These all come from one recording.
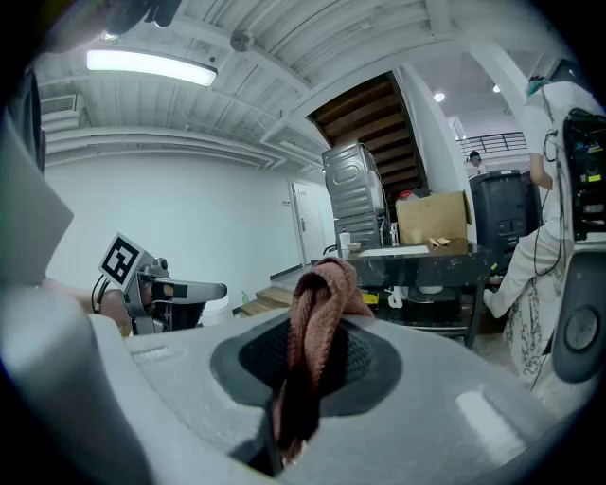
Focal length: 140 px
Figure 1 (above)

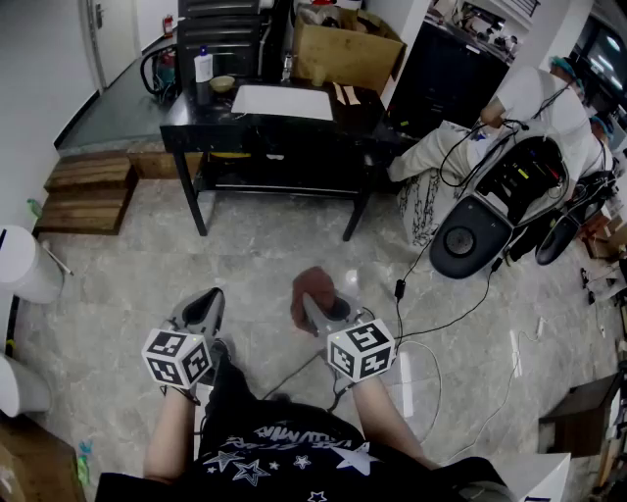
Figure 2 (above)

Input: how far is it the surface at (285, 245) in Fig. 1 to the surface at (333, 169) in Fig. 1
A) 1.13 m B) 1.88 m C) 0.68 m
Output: B
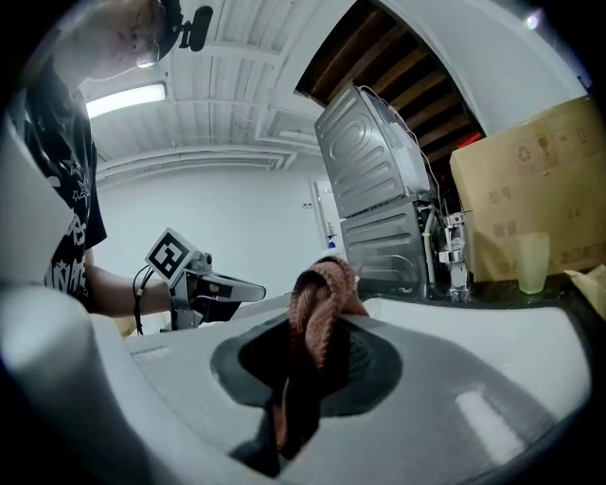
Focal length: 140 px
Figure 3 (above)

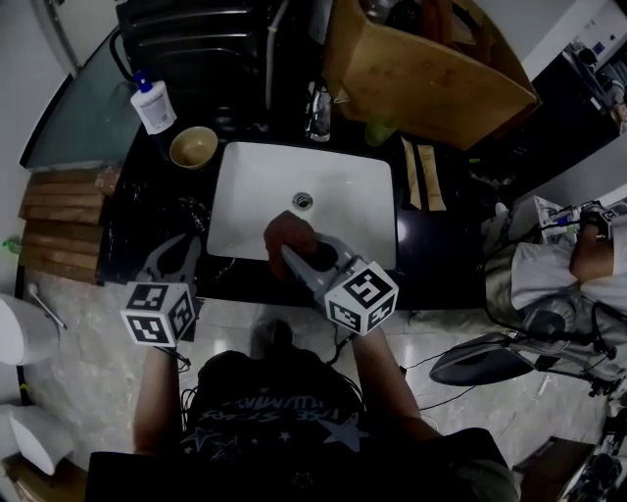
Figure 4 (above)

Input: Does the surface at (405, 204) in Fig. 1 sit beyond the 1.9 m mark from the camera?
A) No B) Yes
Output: A
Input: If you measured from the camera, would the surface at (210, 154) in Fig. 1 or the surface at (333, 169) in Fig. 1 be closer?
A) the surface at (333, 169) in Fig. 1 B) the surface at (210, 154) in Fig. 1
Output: A
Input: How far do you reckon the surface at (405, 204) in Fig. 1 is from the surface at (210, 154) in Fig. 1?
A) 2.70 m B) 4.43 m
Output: A
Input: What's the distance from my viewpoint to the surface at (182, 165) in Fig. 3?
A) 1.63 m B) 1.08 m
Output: A
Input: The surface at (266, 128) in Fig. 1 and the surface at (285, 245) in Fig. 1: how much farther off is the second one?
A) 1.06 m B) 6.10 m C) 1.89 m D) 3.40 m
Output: A
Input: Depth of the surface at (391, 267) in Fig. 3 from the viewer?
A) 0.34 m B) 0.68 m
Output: B
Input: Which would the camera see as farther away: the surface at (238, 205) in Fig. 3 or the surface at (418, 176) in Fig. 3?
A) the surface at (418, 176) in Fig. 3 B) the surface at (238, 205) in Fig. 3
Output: B
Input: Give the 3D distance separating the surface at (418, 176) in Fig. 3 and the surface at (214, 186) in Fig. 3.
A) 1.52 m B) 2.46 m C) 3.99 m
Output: B
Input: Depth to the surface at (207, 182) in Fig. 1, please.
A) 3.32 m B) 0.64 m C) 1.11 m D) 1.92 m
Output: D
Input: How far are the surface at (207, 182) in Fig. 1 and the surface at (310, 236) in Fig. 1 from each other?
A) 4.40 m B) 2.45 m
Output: B
